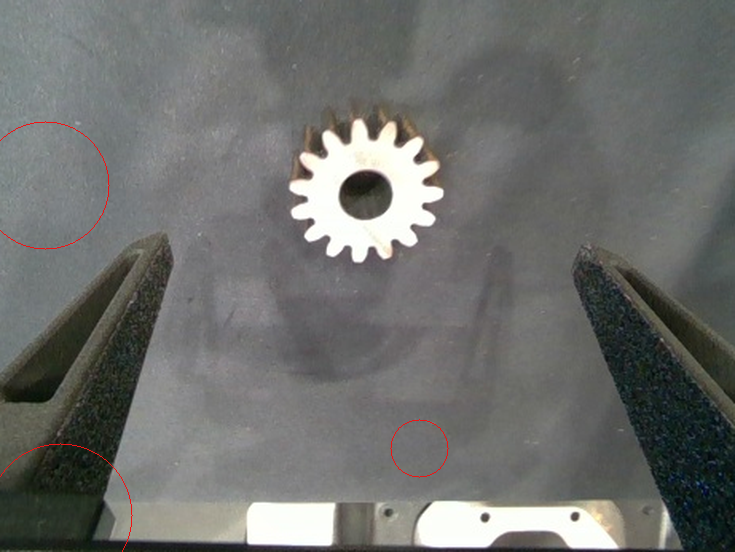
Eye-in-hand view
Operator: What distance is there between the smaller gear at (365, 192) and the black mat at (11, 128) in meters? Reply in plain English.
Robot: About 0.106 m apart.
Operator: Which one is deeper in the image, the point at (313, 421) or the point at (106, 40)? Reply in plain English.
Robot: The point at (313, 421) is more distant.
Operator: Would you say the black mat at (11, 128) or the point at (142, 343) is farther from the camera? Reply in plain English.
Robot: The black mat at (11, 128) is the farther one.
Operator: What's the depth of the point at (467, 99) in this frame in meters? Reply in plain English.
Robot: The camera is 0.155 m from the point at (467, 99).
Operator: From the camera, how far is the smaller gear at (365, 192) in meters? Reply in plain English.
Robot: 0.148 m, roughly.
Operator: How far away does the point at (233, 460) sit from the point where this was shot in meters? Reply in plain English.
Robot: It's about 0.229 m away.
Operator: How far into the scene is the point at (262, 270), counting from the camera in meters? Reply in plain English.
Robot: 0.178 m or so.
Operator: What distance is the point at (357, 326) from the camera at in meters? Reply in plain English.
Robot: It's about 0.195 m away.
